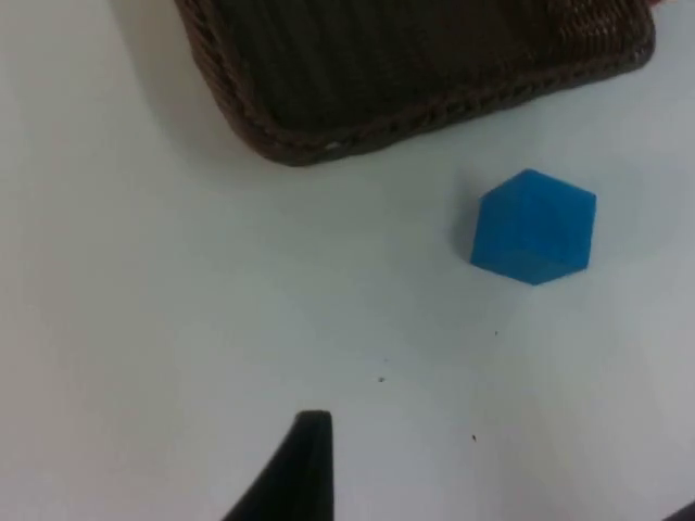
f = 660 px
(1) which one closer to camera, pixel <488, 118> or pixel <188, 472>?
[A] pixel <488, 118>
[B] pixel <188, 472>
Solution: [B] pixel <188, 472>
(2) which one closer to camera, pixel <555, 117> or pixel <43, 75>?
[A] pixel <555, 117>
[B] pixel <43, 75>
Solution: [B] pixel <43, 75>
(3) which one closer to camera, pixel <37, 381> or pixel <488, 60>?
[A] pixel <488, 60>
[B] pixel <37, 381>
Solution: [B] pixel <37, 381>
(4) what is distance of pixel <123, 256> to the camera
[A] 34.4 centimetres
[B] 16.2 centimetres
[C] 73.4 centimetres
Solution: [A] 34.4 centimetres
